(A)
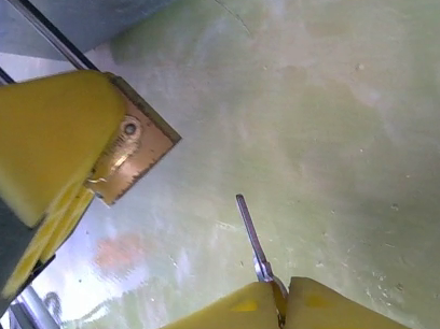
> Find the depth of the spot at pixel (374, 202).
9.8 centimetres.
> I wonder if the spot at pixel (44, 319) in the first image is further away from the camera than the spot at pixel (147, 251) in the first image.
Yes.
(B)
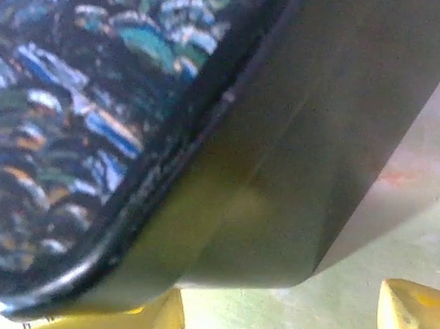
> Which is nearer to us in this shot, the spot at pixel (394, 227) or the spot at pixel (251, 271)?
The spot at pixel (251, 271).
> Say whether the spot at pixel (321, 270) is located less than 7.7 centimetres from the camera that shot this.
No.
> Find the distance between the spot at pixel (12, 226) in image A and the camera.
10.2 centimetres.
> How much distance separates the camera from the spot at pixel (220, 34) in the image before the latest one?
14.5 centimetres.
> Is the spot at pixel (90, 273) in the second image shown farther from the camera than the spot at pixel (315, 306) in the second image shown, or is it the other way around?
The spot at pixel (315, 306) in the second image shown.
